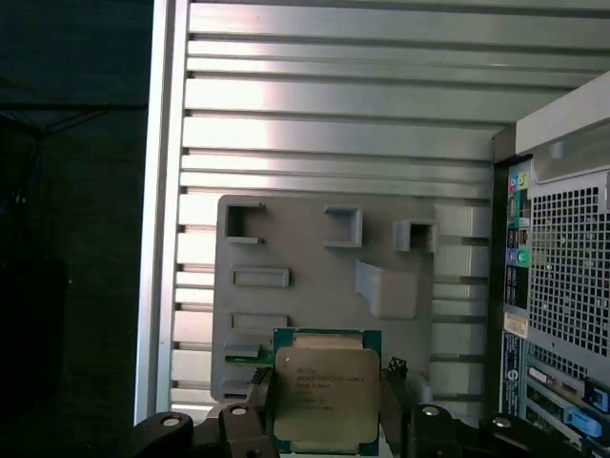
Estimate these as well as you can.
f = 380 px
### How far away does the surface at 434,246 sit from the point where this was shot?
I'd estimate 33.8 centimetres.

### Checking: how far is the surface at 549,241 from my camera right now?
Approximately 29.9 centimetres.

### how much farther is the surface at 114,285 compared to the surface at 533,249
I'd say 89.6 centimetres.

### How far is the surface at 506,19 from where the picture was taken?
Roughly 38.2 centimetres.

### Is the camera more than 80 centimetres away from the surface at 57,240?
yes

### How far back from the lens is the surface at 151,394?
About 38.4 centimetres.

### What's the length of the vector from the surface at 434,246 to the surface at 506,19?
It's about 25.2 centimetres.

